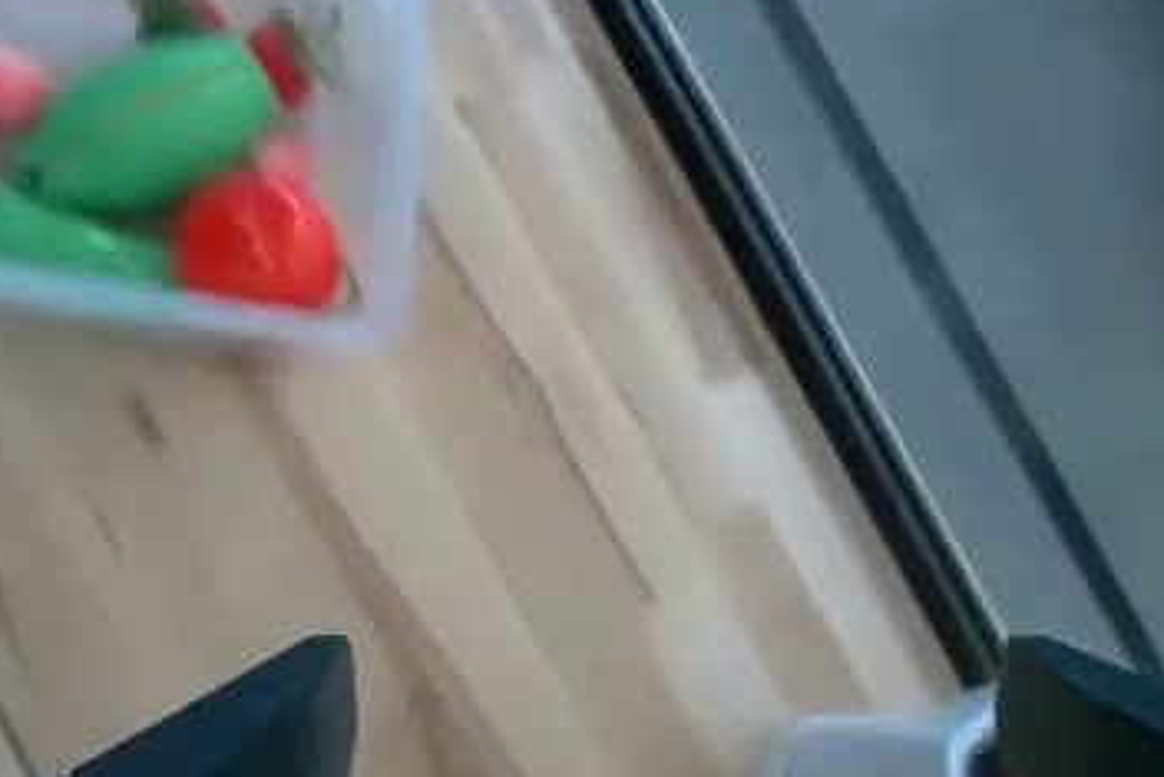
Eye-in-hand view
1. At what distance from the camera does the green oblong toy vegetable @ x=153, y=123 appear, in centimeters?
about 36.3 centimeters
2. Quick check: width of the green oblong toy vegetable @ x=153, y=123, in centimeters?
about 4.7 centimeters
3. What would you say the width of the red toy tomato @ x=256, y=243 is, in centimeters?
about 5.2 centimeters
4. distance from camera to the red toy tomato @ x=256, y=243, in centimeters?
about 35.5 centimeters
